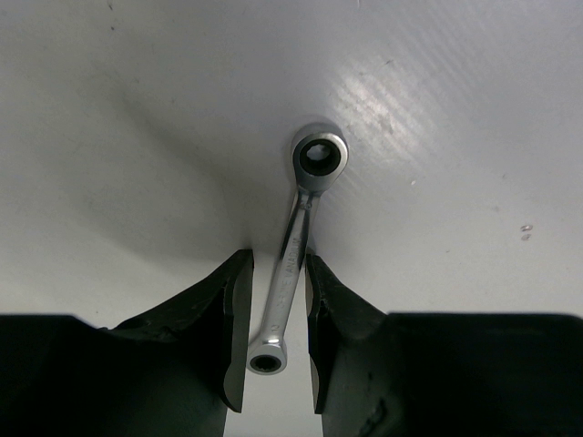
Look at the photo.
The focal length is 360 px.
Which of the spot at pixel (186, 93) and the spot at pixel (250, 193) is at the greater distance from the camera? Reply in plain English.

Of the spot at pixel (186, 93) and the spot at pixel (250, 193), the more remote from the camera is the spot at pixel (250, 193).

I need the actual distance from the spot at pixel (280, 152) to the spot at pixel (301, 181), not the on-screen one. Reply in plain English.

A straight line from the spot at pixel (280, 152) to the spot at pixel (301, 181) would be 0.013 m long.

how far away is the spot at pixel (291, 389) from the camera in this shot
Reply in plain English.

The distance from the camera to the spot at pixel (291, 389) is 0.211 m.

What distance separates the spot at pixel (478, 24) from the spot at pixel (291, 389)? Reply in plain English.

From the spot at pixel (478, 24) to the spot at pixel (291, 389) it is 0.198 m.

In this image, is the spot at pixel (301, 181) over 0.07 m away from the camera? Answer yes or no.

Yes.

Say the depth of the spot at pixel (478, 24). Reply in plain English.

The estimated depth of the spot at pixel (478, 24) from the camera is 0.101 m.

